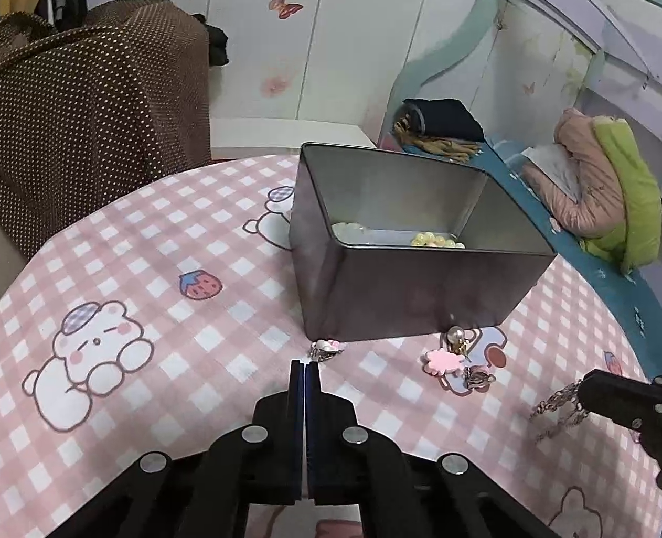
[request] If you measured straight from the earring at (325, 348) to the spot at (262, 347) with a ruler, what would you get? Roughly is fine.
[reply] 3 centimetres
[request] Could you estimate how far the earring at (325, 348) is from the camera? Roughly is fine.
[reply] 16 centimetres
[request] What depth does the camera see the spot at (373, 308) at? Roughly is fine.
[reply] 15 centimetres
